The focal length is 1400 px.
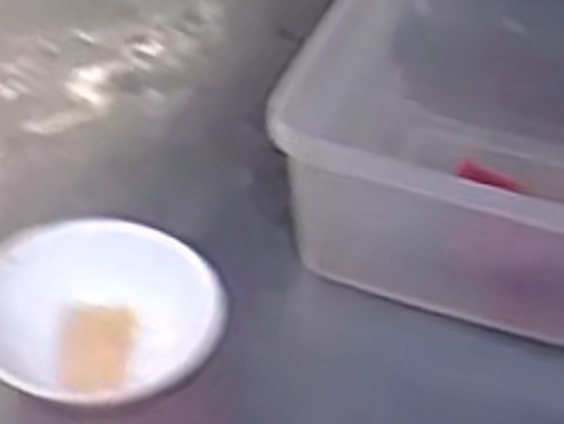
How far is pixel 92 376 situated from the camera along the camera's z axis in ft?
2.409

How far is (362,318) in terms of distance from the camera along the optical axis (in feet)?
2.519

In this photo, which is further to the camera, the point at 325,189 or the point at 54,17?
the point at 54,17

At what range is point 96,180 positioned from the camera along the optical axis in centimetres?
83.5

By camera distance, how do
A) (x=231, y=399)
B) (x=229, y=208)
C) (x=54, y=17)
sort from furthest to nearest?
(x=54, y=17), (x=229, y=208), (x=231, y=399)

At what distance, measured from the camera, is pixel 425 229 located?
71.1cm

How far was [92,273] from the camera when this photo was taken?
74.3 cm

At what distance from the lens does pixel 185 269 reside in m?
0.736

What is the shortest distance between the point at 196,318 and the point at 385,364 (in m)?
0.105

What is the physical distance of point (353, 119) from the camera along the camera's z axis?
85.0 centimetres

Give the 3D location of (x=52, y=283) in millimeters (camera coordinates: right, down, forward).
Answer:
(-118, 37, 740)

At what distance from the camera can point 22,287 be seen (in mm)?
736

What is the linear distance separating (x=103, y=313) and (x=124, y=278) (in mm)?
21

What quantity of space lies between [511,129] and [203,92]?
0.195m

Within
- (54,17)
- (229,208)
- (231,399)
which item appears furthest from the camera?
(54,17)

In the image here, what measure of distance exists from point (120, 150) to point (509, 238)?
0.267 metres

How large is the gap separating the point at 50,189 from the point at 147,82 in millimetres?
118

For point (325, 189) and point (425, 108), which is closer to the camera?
point (325, 189)

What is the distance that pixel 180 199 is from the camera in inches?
33.13

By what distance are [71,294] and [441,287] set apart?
19.4 cm

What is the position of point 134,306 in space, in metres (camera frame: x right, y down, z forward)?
(-0.076, 0.049, 0.739)

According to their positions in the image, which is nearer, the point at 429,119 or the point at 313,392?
the point at 313,392

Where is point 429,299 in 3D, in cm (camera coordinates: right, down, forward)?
(8.0, 4.7, 75.5)
